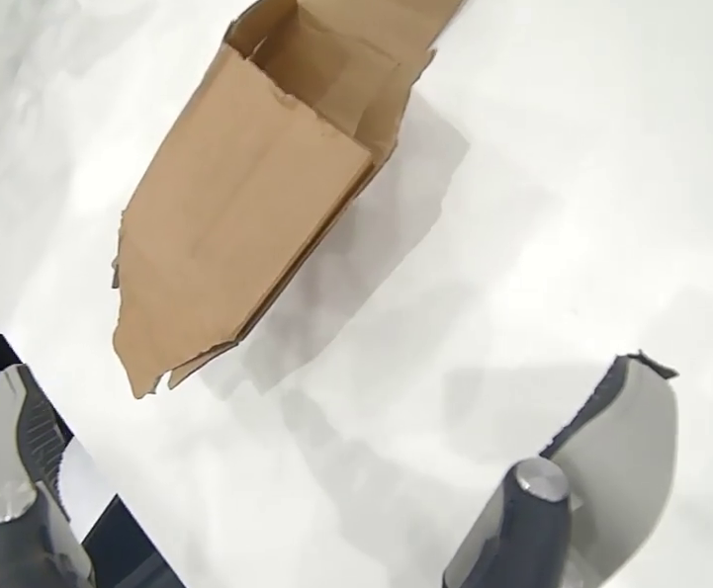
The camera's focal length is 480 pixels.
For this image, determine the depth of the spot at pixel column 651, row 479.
That's 0.084 m.

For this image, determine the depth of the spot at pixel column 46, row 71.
That's 0.318 m.

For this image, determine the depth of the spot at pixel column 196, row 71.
That's 0.263 m.

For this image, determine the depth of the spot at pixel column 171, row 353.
That's 0.181 m.

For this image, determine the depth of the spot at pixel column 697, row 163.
That's 0.175 m.

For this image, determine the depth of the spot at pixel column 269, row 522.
That's 0.228 m.

